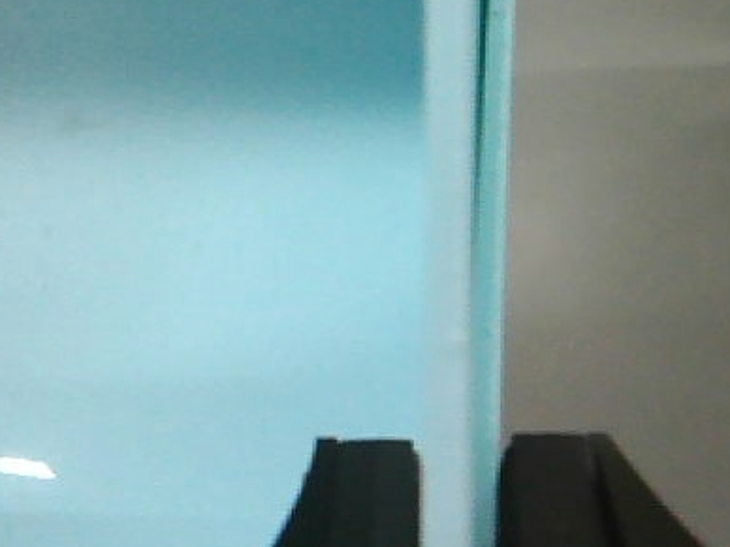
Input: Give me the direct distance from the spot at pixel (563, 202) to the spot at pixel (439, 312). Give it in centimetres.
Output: ~171.6 centimetres
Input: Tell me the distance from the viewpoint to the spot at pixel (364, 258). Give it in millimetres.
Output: ~240 millimetres
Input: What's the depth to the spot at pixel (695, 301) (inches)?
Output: ~60.8 inches
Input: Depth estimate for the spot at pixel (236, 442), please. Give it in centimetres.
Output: ~24.6 centimetres
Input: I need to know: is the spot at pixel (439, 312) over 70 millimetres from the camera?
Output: Yes
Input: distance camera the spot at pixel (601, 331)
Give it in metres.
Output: ~1.545 metres
